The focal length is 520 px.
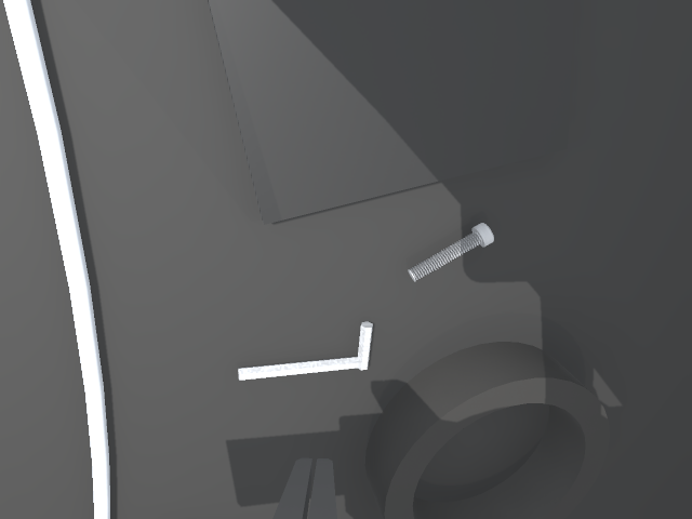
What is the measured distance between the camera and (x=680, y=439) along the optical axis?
0.270 meters

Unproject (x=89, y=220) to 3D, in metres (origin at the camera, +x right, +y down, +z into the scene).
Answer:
(-0.072, -0.011, 0.144)

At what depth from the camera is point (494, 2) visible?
5.65 inches

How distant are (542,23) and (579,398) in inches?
5.28

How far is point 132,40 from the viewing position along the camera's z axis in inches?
5.09

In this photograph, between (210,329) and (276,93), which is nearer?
(276,93)

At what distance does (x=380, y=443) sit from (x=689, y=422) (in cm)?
17.7

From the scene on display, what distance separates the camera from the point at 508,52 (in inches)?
5.93

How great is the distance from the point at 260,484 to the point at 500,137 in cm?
15.6

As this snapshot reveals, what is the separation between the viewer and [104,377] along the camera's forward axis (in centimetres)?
16.5

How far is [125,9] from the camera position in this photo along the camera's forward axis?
0.414 feet

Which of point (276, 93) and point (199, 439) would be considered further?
point (199, 439)

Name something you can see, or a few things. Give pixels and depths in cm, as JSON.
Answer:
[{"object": "bolt", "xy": [453, 251], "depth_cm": 17.5}, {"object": "hex key", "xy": [316, 364], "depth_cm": 18.2}]

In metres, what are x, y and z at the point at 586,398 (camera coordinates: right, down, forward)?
(0.092, 0.053, 0.197)

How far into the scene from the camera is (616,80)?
172mm

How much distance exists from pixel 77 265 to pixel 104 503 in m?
0.091

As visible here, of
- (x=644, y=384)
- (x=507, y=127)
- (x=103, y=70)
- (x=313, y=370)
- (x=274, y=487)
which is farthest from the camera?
(x=644, y=384)

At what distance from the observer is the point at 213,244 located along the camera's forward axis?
6.18 inches
